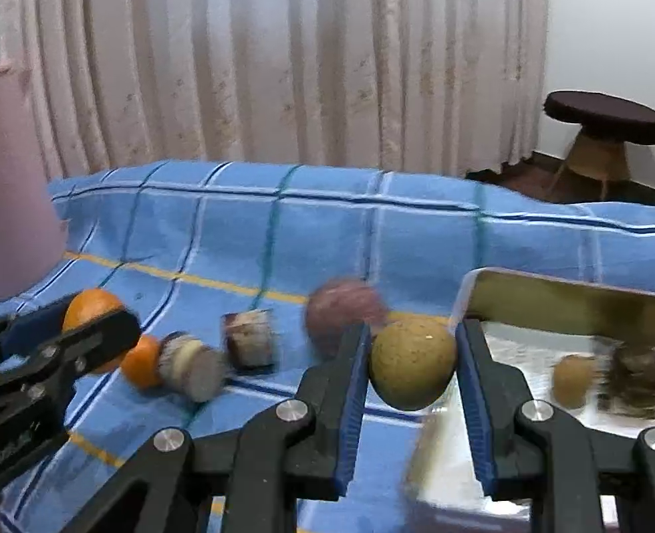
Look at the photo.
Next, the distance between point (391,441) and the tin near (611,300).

Approximately 153mm

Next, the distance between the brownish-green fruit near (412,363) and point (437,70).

Approximately 1635mm

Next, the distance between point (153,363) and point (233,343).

Approximately 52mm

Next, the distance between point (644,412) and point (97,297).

Approximately 288mm

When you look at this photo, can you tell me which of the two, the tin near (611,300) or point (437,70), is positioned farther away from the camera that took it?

Point (437,70)

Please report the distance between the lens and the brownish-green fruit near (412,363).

Approximately 108mm

